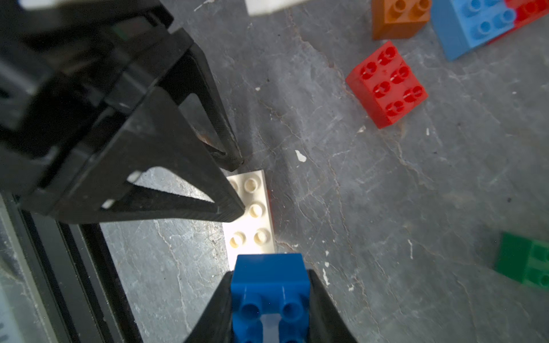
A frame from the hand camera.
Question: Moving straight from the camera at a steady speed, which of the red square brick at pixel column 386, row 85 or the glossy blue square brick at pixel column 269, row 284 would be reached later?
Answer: The red square brick.

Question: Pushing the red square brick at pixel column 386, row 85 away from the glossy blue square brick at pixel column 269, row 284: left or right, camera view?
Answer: Right.

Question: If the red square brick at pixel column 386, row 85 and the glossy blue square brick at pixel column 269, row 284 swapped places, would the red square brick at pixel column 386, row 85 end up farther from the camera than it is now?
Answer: No.

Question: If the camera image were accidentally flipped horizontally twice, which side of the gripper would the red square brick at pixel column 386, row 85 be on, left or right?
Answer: Right.

